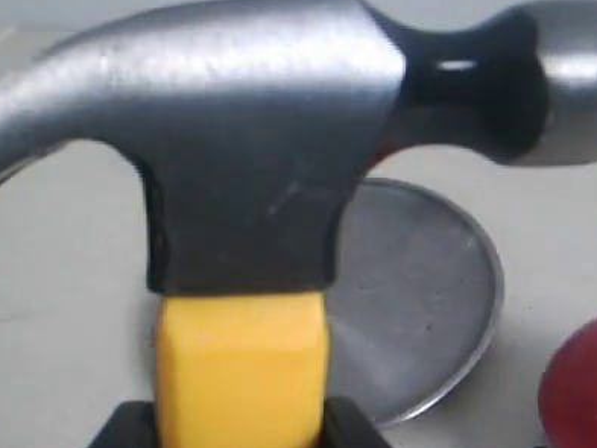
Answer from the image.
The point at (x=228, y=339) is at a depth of 0.098 m.
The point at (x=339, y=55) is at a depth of 0.092 m.
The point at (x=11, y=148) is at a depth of 0.088 m.
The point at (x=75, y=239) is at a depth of 0.549 m.
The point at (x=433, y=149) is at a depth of 0.538 m.
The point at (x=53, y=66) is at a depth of 0.087 m.
